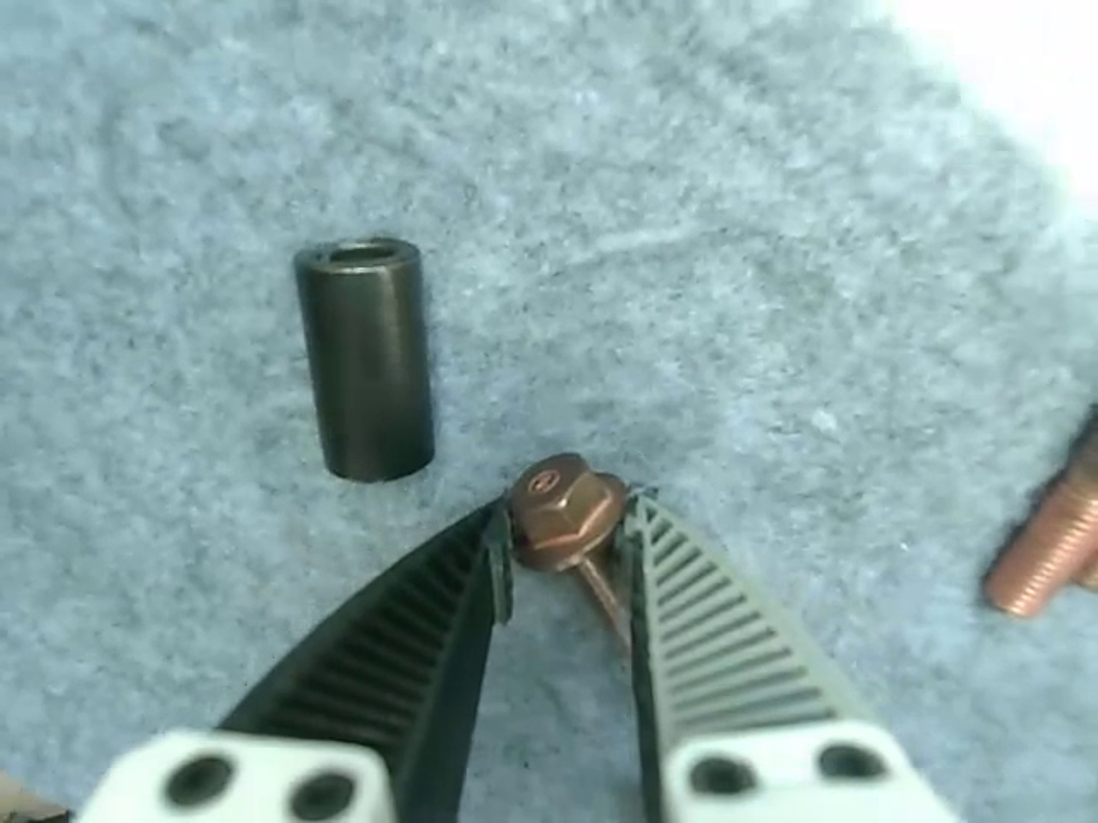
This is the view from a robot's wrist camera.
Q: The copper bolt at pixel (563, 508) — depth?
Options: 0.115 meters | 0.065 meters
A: 0.115 meters
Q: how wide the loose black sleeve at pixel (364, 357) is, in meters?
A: 0.018 meters
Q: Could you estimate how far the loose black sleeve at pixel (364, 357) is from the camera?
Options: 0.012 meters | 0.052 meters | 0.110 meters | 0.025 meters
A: 0.110 meters
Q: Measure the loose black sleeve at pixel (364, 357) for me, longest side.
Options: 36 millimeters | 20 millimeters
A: 36 millimeters
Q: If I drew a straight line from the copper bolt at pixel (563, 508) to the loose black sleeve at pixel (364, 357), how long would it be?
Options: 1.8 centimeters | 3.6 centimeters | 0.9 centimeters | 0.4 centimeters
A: 3.6 centimeters
